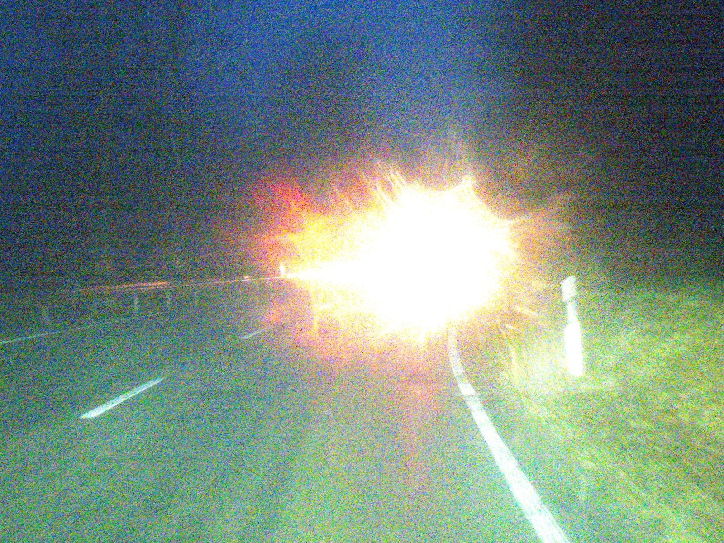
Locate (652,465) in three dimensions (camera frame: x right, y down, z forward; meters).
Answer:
(1.85, 1.23, 9.91)

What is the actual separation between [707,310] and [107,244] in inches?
1267

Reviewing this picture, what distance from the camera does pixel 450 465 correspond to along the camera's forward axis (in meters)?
10.9

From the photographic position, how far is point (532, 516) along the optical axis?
9096mm

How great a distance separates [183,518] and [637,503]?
2.55 metres

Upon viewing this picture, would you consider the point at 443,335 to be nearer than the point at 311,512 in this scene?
No

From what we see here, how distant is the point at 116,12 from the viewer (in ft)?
152

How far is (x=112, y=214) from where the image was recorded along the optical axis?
153 ft

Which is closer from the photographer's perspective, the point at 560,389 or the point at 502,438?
the point at 502,438

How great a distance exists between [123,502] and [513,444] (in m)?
3.92

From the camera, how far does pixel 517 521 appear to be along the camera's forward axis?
9.09m

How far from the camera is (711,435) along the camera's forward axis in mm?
11022

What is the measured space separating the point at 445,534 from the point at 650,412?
4.99m

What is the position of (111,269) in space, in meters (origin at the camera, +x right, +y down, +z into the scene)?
(-7.51, -0.06, 46.47)

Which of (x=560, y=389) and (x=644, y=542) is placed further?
(x=560, y=389)

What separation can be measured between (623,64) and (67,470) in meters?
26.7

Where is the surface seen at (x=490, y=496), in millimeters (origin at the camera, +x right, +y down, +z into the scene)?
(805, 1405, 9743)

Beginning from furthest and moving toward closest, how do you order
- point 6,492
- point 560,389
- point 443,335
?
1. point 443,335
2. point 560,389
3. point 6,492

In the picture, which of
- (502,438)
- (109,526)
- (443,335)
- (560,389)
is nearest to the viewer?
(109,526)

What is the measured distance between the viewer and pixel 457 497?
956cm

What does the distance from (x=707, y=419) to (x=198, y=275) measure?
4939cm

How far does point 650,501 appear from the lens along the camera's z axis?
8.57 metres

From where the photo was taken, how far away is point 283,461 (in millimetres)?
11165
